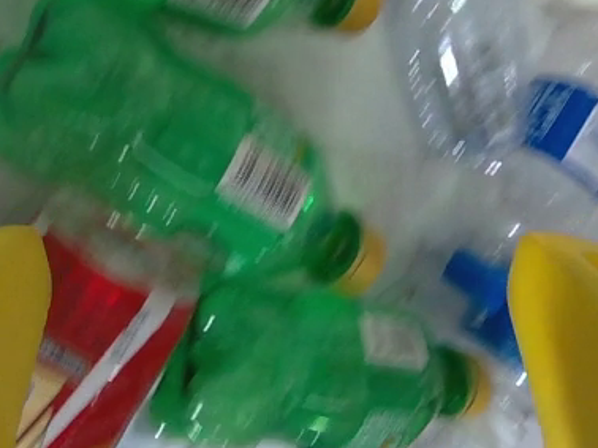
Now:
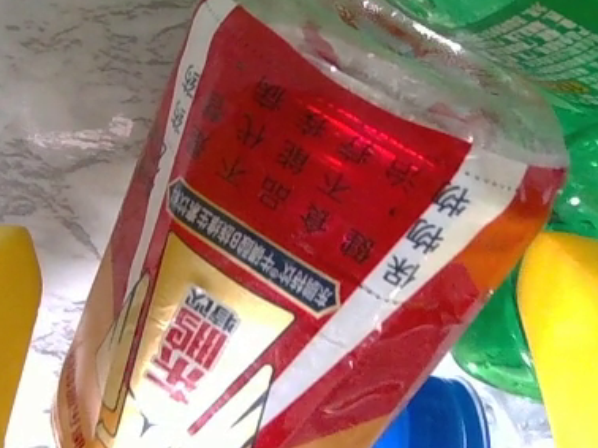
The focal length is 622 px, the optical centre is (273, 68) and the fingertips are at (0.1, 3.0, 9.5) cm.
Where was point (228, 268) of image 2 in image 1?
[38, 356]
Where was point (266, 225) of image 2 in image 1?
[56, 334]
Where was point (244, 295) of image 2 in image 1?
[43, 370]
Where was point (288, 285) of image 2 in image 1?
[64, 365]
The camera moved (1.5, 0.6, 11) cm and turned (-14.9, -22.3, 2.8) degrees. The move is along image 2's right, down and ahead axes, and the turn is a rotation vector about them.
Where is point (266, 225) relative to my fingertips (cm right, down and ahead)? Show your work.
Match in image 1: (56, 334)
Lens distortion: small
Without the rotation = (56, 334) rotated by (14.9, 22.3, -2.8) degrees = (321, 152)
Disparity in y = 152 − 225 = -73 px
Pixels from centre = 152 − 68 = 84 px
Depth = (focal length × move down − pixels from centre × move ahead) ÷ disparity = (622 × 0.6 − 84 × 11) ÷ (-73) = (373.2 − 924) ÷ (-73) = -550.8 ÷ (-73) = 7.5 cm
Right of the camera = (x − centre x) × depth ÷ focal length = (266 − 273) × 7.5 ÷ 622 = -0.1 cm
Down from the camera = (y − centre y) × depth ÷ focal length = (225 − 68) × 7.5 ÷ 622 = 1.9 cm
From the fingertips = (right, down, depth) − fingertips = (-0.1, 1.9, 7.5) − (0.1, 3.0, 9.5) = (-0.2, -1.1, -2.0) cm
Is that point where the fingertips would close? no
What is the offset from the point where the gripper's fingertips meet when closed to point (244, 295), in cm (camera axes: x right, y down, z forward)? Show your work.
Match in image 1: (43, 370)
Lens distortion: small
Without the rotation = (43, 370) rotated by (14.9, 22.3, -2.8) degrees = (313, 180)
Disparity in y = 180 − 295 = -115 px
Pixels from centre = 180 − 68 = 112 px
Depth = (focal length × move down − pixels from centre × move ahead) ÷ disparity = (622 × 0.6 − 112 × 11) ÷ (-115) = (373.2 − 1232) ÷ (-115) = -858.8 ÷ (-115) = 7.5 cm
Right of the camera = (x − centre x) × depth ÷ focal length = (244 − 273) × 7.5 ÷ 622 = -0.3 cm
Down from the camera = (y − centre y) × depth ÷ focal length = (295 − 68) × 7.5 ÷ 622 = 2.7 cm
From the fingertips = (right, down, depth) − fingertips = (-0.3, 2.7, 7.5) − (0.1, 3.0, 9.5) = (-0.4, -0.3, -2.0) cm
Is that point where the fingertips would close? maybe
